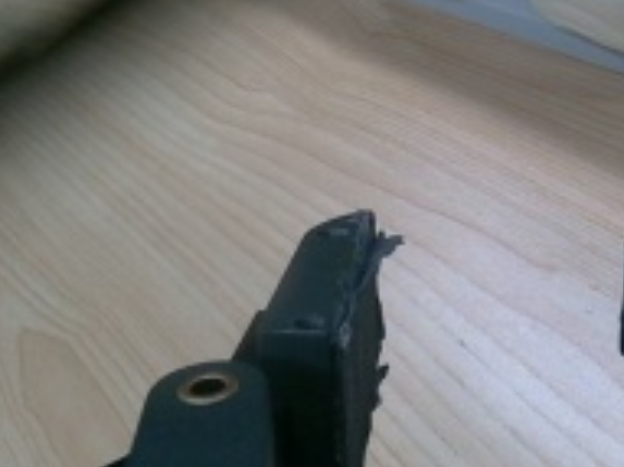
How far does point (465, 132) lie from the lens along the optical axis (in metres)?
0.246

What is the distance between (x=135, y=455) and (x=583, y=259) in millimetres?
163

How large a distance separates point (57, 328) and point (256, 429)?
0.749 feet

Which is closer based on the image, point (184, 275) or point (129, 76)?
point (184, 275)

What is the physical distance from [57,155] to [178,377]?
0.947 feet

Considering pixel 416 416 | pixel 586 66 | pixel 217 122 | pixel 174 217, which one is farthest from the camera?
pixel 217 122

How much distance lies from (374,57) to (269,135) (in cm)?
5.3

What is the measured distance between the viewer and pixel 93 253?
0.293 m

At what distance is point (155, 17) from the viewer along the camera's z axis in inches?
14.92

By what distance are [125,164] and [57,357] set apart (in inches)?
3.45

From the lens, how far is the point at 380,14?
11.99 inches

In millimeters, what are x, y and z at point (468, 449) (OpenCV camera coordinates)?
(41, 57, 183)

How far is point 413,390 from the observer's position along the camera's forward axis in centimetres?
19.9

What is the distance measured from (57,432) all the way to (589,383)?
17.1 cm

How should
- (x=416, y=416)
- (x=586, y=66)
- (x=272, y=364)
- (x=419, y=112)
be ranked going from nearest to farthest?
(x=272, y=364)
(x=416, y=416)
(x=586, y=66)
(x=419, y=112)

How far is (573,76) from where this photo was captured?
23.9 centimetres

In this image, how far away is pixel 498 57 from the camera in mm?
259

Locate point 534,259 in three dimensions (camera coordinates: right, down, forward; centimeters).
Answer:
(6.6, 0.8, 20.5)

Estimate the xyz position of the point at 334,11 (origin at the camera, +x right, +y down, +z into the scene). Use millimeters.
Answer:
(11, -99, 319)

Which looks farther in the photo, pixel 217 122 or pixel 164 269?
pixel 217 122

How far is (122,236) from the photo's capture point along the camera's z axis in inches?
11.45

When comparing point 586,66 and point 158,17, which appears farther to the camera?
point 158,17

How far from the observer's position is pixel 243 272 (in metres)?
0.253
